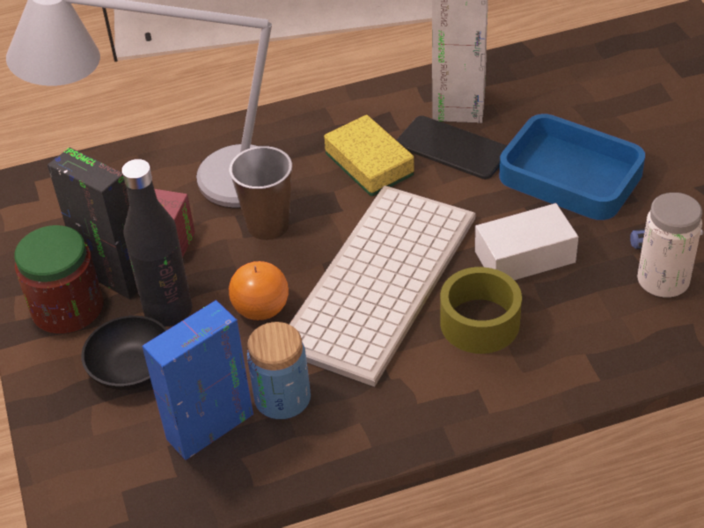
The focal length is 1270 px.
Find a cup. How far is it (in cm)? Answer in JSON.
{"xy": [266, 201], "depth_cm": 157.6}
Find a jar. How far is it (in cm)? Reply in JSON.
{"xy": [58, 279], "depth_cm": 147.6}
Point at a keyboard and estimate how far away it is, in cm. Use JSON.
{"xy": [379, 283], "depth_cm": 155.2}
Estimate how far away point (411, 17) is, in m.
3.307
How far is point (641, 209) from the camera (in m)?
1.644
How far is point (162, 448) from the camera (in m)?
1.419
